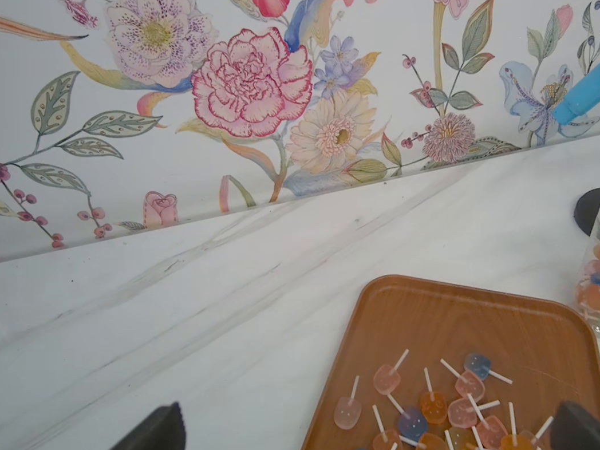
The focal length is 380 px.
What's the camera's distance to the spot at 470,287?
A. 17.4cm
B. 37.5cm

B

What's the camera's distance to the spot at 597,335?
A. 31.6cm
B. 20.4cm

A

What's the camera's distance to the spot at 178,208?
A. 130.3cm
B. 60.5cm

B

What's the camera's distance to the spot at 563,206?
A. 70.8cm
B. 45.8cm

B

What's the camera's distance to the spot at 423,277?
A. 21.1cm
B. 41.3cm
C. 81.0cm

B

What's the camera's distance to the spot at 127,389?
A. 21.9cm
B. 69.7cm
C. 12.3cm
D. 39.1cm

D

